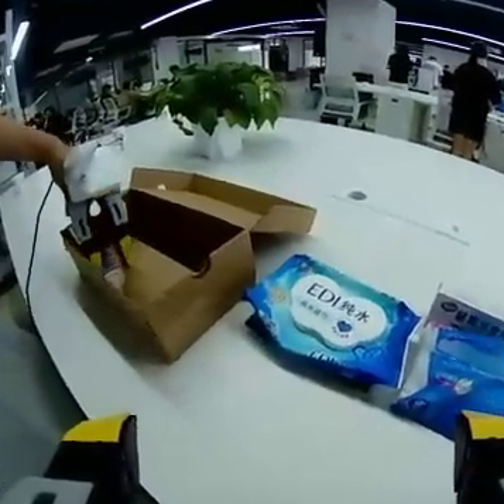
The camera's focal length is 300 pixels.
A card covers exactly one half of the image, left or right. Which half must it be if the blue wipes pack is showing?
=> Left
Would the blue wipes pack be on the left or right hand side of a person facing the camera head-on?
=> Left
